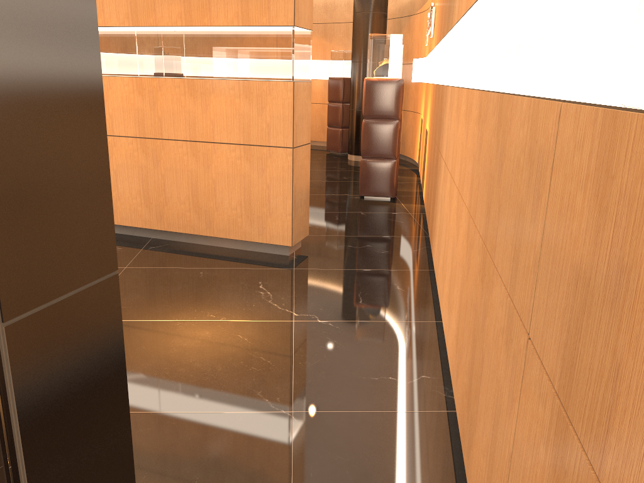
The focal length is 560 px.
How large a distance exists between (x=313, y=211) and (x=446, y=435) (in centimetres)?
422

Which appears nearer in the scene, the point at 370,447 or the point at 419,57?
the point at 370,447

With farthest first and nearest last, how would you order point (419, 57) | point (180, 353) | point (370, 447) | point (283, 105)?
point (419, 57) > point (283, 105) > point (180, 353) > point (370, 447)

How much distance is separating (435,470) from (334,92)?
9.67 meters

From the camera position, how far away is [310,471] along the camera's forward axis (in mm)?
2184

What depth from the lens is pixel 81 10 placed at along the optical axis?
4.45ft

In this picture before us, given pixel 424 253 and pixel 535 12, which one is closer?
pixel 535 12

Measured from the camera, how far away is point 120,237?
5.22 m

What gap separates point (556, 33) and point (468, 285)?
127 cm

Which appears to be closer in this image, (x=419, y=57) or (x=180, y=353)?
(x=180, y=353)

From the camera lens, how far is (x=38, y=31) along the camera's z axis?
4.08ft

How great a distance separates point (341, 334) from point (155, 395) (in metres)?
1.16

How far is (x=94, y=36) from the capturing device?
1.41m

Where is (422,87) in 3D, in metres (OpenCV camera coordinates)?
(1.69, -2.61, 9.41)

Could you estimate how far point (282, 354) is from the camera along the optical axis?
3.10 m

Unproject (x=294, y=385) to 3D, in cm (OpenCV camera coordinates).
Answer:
(-14, 72, 279)

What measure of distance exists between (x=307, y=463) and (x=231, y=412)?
0.49m

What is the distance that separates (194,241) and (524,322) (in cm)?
414

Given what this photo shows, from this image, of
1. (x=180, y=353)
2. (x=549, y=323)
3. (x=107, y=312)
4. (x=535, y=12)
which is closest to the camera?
(x=549, y=323)

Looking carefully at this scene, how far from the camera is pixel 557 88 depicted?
117 centimetres

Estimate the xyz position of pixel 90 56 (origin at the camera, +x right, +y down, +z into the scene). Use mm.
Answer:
(-582, -466, 1403)

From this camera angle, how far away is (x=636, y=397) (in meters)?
0.70

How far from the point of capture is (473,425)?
1.93 meters
